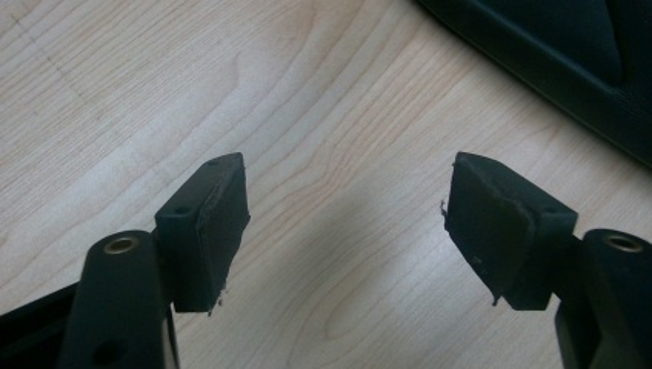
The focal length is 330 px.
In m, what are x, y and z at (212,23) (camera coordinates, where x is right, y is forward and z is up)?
(-0.058, 0.170, 0.083)

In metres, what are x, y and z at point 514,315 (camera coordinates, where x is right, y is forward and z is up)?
(0.086, 0.151, -0.060)

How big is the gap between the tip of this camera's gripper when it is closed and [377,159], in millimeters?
58

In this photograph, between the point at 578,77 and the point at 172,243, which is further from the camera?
the point at 578,77

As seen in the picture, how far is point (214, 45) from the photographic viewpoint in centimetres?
16.9

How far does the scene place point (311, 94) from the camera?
166 mm

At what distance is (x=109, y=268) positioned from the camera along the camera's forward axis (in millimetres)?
65

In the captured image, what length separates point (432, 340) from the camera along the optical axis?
0.149 meters

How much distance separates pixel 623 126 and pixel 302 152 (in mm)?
143

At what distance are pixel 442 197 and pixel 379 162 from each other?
0.034 meters

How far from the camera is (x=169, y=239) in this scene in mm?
73

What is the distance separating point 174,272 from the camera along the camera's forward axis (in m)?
0.075

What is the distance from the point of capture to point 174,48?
0.551 feet

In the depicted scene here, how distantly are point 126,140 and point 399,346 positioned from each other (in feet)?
0.522

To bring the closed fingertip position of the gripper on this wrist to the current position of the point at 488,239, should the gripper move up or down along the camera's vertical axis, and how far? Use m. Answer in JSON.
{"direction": "down", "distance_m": 0.019}

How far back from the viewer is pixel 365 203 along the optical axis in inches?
6.21

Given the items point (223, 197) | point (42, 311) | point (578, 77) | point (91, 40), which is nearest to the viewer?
point (42, 311)

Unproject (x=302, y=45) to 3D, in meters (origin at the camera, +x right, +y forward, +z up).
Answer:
(-0.012, 0.170, 0.071)

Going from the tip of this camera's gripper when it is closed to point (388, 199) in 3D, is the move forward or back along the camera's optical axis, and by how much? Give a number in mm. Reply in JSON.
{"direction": "forward", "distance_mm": 51}

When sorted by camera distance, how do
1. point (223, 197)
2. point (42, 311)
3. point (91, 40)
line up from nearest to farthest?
point (42, 311) < point (223, 197) < point (91, 40)

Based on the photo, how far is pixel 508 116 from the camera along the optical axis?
6.56 inches

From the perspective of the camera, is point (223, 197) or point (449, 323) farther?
point (449, 323)

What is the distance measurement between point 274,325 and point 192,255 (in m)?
0.088

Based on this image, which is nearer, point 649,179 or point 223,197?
point 223,197

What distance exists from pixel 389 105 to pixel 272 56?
0.064 meters

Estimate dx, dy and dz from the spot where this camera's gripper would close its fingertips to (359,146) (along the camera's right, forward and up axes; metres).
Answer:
(0.011, 0.054, 0.014)

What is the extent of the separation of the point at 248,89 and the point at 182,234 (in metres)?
0.110
